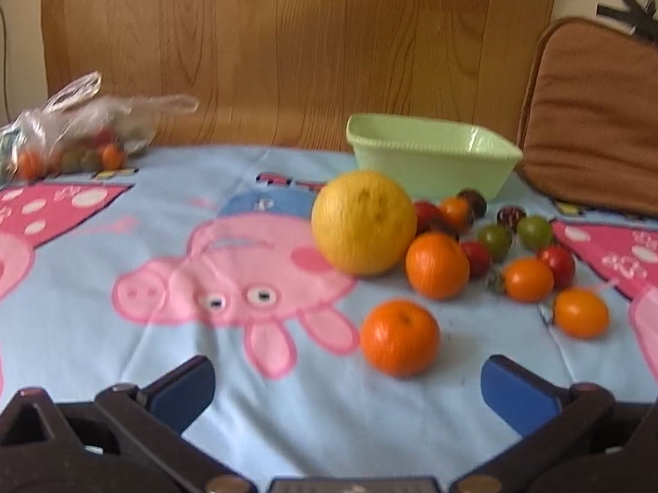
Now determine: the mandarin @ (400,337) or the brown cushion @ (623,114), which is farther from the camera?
Looks like the brown cushion.
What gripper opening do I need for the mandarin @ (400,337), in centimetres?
About 3.8 cm, judging by the image.
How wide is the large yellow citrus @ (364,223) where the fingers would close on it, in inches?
About 2.5 in.
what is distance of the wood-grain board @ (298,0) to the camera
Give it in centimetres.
I'd estimate 45.8 cm.
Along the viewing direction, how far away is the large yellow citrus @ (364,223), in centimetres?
Roughly 24.7 cm from the viewpoint.
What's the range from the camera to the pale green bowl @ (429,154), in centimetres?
Close to 36.1 cm.
